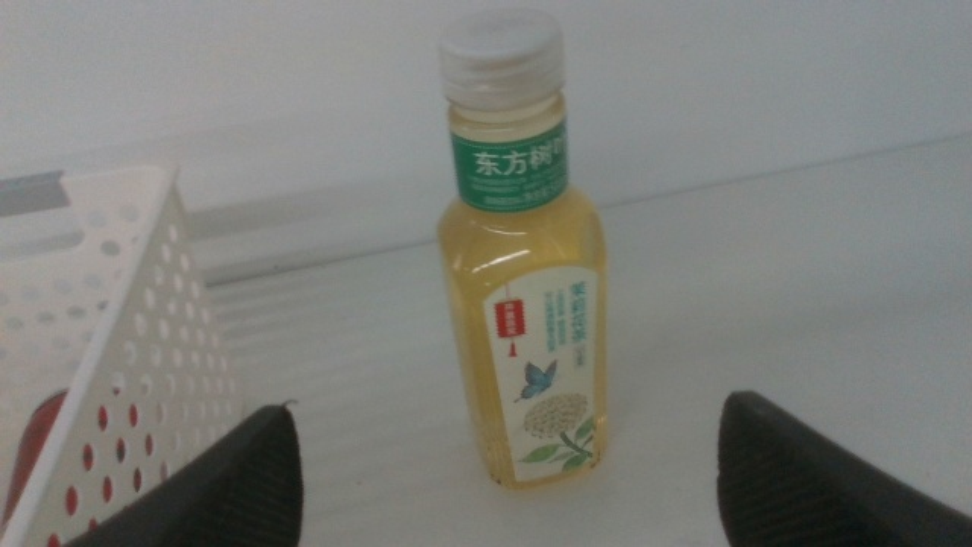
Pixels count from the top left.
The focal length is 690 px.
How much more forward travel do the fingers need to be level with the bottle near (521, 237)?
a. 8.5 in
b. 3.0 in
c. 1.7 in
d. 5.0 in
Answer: d
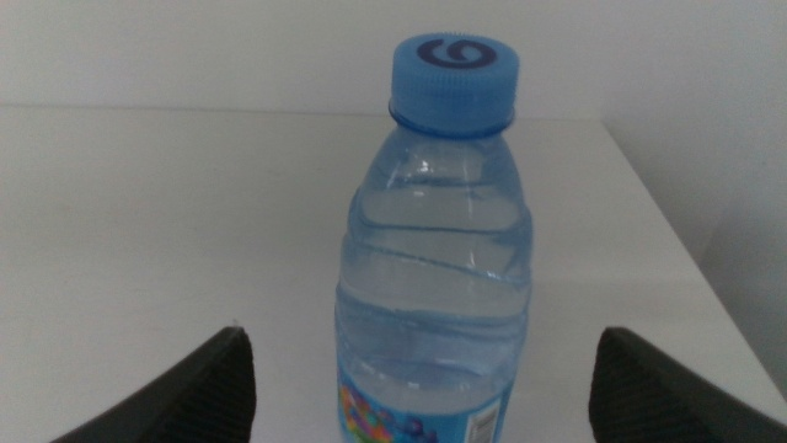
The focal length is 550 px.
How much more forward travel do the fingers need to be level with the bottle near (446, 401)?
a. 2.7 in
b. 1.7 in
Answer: b
